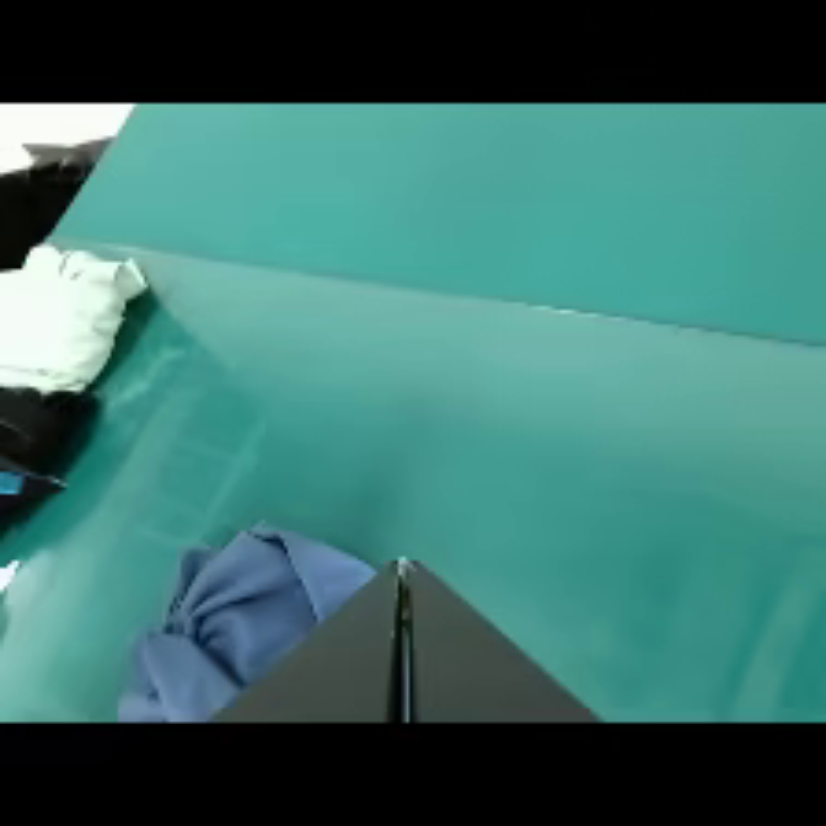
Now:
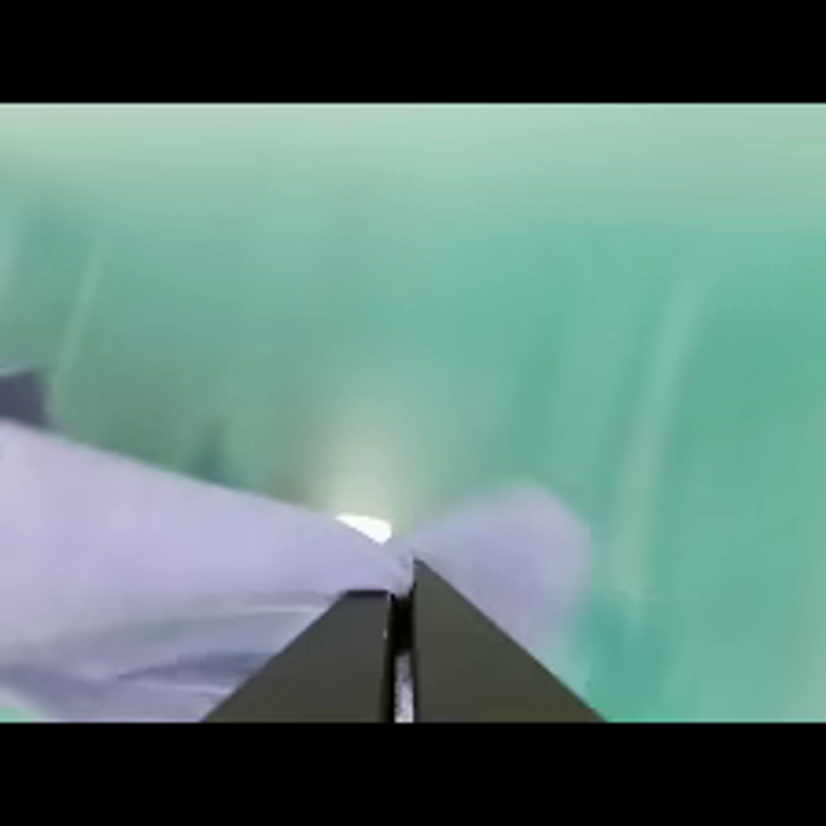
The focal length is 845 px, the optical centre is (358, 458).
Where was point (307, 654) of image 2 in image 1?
on the gripper
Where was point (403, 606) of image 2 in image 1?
on the gripper
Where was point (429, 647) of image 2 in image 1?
on the gripper
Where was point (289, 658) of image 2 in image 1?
on the gripper
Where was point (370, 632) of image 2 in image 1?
on the gripper
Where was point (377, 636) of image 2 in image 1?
on the gripper
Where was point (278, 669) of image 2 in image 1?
on the gripper
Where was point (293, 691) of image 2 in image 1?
on the gripper
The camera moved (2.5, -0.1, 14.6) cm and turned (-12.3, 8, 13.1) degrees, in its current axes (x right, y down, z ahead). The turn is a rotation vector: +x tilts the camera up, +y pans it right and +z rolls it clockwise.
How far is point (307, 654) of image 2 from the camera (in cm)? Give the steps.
Match in image 1: it moves with the camera, so can't triangulate
Depth by eye ≈ 12.2 cm
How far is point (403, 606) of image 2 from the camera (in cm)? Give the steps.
Match in image 1: it moves with the camera, so can't triangulate
Depth by eye ≈ 14.8 cm
